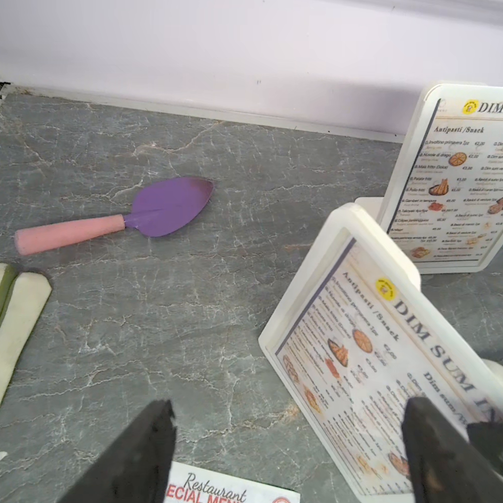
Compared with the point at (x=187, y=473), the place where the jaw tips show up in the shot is higher.
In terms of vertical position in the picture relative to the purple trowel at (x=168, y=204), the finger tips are further down.
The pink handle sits 36 cm from the gripper's fingertips.
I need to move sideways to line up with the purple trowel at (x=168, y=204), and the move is 14 cm left.
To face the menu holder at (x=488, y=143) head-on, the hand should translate 19 cm right and 1 cm up.
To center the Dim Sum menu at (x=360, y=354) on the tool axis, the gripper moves 6 cm right and 10 cm down.
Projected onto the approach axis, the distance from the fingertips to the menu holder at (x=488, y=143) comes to 25 cm.
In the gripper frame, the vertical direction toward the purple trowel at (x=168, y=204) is down.
